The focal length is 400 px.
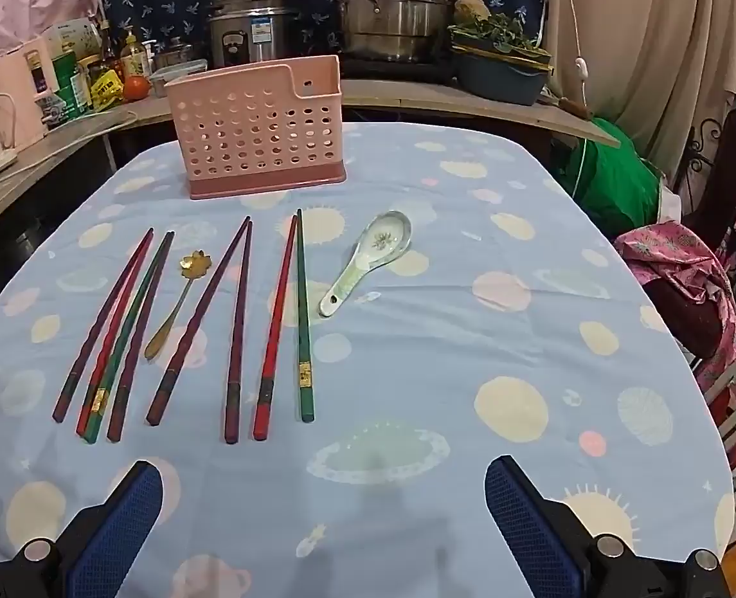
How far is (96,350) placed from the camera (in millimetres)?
248

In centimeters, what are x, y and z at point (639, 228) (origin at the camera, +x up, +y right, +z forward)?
(20.3, 69.5, 83.8)

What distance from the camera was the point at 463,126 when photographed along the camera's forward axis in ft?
2.407

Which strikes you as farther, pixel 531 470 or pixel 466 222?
pixel 466 222

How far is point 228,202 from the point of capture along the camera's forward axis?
41.2 cm

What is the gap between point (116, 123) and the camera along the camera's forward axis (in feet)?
2.068

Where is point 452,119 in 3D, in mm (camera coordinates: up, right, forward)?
(357, 171, 721)

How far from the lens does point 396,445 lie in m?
0.203

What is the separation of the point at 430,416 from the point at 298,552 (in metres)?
0.104

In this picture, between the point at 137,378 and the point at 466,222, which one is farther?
the point at 466,222

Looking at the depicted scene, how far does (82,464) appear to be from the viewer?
17.8cm

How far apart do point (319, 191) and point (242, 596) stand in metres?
0.377

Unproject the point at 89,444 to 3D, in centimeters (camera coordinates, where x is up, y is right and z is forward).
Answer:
(-8.5, -17.0, 18.8)

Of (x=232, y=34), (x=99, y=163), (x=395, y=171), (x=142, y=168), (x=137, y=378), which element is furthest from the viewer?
(x=232, y=34)

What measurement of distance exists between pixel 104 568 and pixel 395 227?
1.027ft

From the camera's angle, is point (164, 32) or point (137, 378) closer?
point (137, 378)

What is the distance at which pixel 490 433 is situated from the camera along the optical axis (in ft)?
0.685

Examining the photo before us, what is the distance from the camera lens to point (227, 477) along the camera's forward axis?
0.183 metres

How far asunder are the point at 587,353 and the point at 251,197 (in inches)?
14.22

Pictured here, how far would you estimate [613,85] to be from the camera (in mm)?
978

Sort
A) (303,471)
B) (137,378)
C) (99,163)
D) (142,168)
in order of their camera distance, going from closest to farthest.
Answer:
(303,471)
(137,378)
(142,168)
(99,163)

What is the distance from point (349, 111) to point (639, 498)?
74.3 centimetres

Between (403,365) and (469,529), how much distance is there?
4.26 inches
